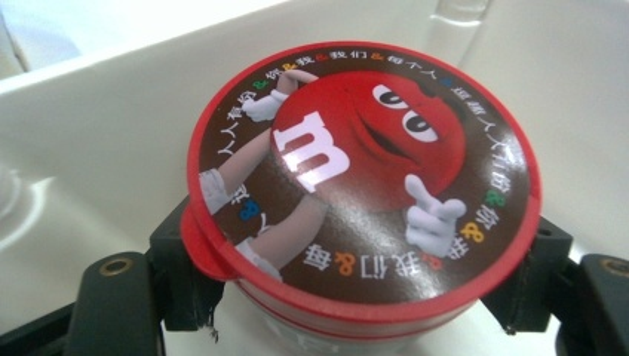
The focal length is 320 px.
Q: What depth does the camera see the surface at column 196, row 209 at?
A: 6.1 cm
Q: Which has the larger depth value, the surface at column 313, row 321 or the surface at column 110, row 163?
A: the surface at column 110, row 163
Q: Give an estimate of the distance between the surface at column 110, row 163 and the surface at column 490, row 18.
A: 15.0 cm
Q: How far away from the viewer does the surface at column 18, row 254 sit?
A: 7.4 cm
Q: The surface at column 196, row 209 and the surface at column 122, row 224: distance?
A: 6.5 cm
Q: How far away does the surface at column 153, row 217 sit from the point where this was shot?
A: 11.1 cm
